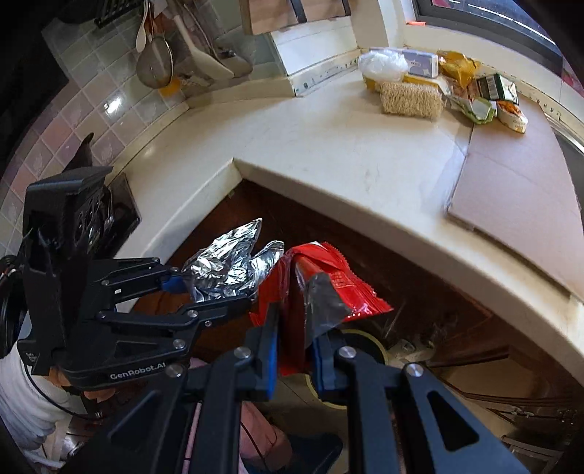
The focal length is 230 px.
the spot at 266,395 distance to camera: 0.063 m
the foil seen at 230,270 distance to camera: 0.150 m
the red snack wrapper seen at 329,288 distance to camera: 0.087 m
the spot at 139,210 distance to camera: 0.305 m
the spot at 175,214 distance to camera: 0.253 m
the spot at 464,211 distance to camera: 0.127 m
